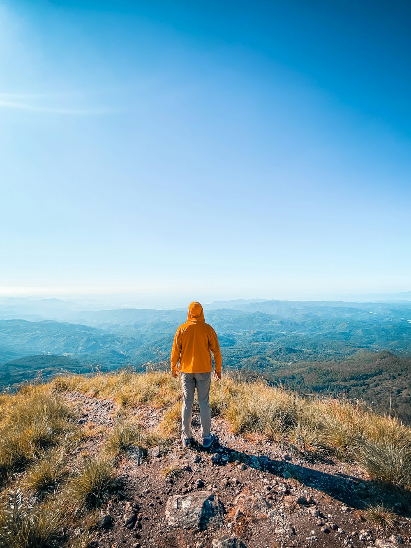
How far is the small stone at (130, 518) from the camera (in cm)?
298.4
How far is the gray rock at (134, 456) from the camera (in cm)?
425.4
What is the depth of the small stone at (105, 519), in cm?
291.2
